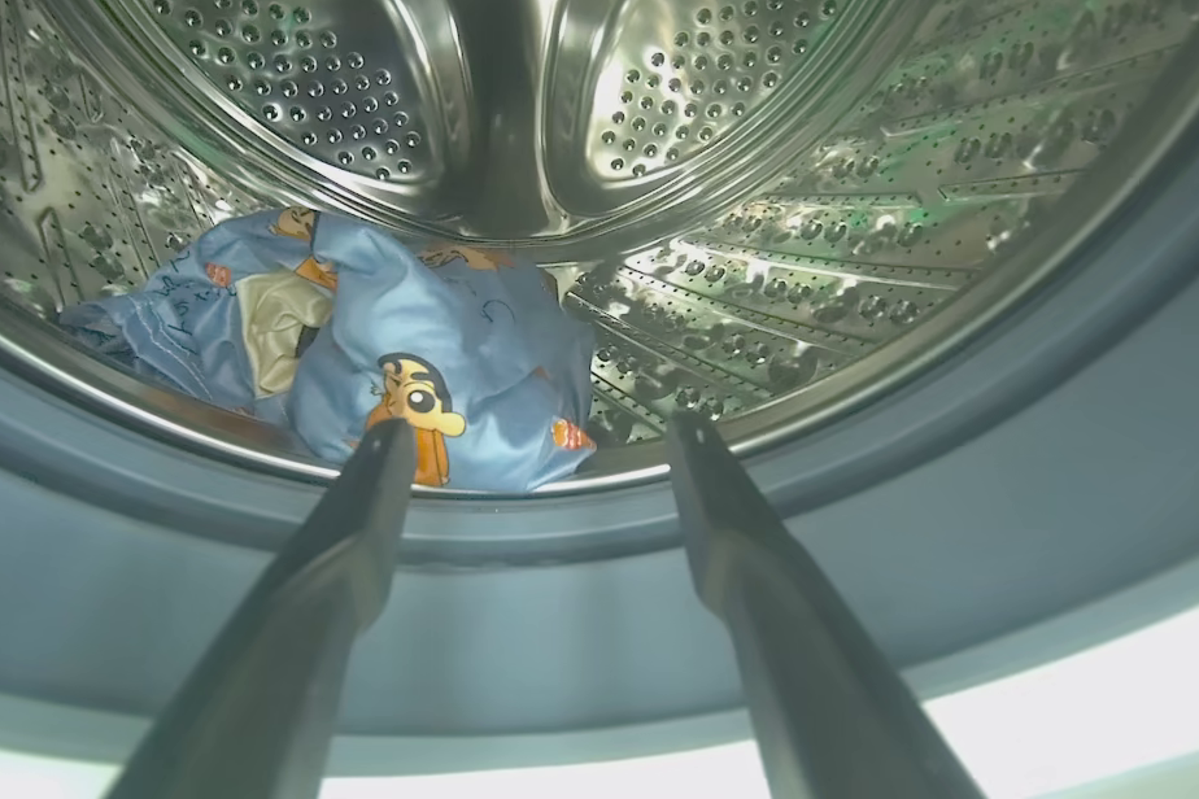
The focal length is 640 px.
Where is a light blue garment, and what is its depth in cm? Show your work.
Location: (450, 349)
Edge pixels: (312, 451), (362, 224)
Apparent size = sqrt((362 - 312)^2 + (451 - 224)^2) = 232 px
Physical size: about 7.5 cm
Depth = focal length * physical size / apparent size = 640 * 7.5 / 232 = 20.7 cm
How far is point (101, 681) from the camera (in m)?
0.135
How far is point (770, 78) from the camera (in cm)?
39.6
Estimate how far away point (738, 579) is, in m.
0.076
